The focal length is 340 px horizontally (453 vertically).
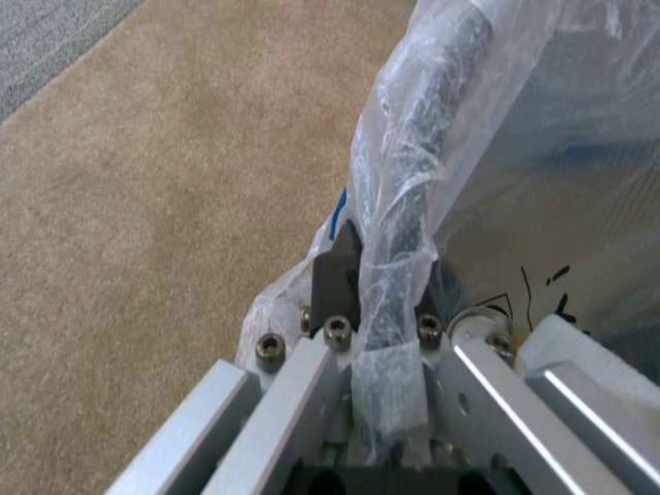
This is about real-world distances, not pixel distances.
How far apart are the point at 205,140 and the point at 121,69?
174 millimetres

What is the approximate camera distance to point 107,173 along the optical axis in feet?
1.385

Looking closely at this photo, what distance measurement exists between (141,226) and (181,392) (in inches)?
6.51

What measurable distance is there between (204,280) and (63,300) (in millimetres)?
140

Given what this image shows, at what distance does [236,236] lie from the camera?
41.8cm

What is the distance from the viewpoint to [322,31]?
25.97 inches

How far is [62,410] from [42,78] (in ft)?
1.258

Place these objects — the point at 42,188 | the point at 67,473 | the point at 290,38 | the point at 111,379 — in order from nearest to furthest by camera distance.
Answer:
the point at 67,473 < the point at 111,379 < the point at 42,188 < the point at 290,38

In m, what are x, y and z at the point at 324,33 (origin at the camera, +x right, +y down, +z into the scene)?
(-0.009, -0.321, 0.659)

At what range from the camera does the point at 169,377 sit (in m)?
0.332

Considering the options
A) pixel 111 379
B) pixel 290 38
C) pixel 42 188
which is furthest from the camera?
pixel 290 38

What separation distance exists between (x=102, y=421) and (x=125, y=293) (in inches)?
3.96

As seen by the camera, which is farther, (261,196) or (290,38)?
(290,38)

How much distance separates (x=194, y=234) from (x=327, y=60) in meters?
0.366

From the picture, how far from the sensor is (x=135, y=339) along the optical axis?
0.340 meters

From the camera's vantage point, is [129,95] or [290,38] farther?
[290,38]

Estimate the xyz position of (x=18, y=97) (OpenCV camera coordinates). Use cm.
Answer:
(-42.5, -15.5, 45.1)

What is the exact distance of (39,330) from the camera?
12.85 inches

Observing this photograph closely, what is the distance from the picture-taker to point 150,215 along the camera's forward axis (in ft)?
1.335

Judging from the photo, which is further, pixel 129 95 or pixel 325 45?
pixel 325 45

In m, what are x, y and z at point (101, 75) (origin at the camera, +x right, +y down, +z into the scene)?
(-0.343, -0.197, 0.498)

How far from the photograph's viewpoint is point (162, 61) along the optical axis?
0.535 meters

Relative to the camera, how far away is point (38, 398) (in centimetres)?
30.1
